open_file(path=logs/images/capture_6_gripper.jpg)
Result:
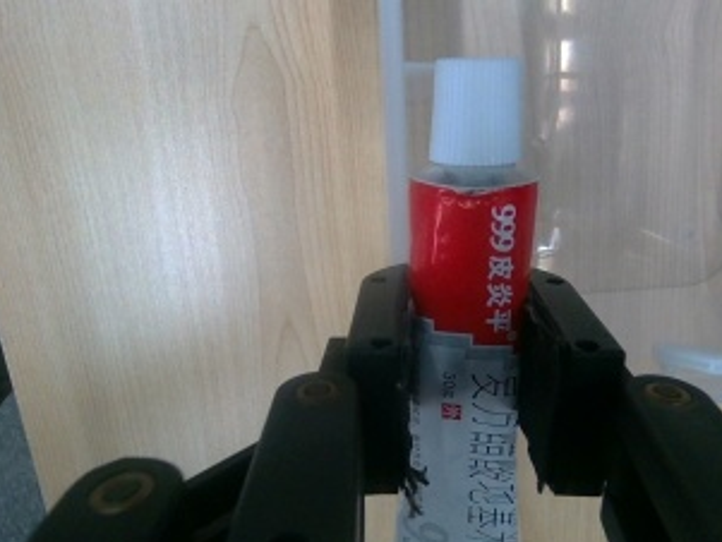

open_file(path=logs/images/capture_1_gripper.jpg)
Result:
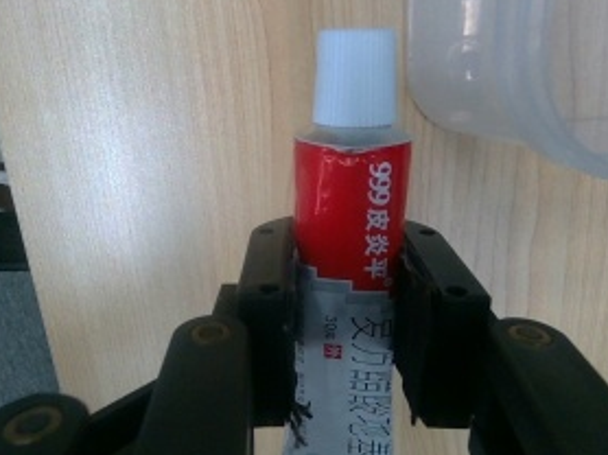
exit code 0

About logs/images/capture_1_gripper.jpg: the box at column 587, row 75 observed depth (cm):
21
